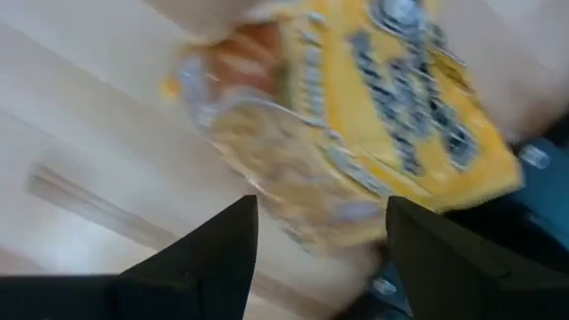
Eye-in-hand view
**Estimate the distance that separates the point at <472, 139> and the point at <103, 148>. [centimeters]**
18.2 centimeters.

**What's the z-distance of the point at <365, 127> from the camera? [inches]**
5.3 inches.

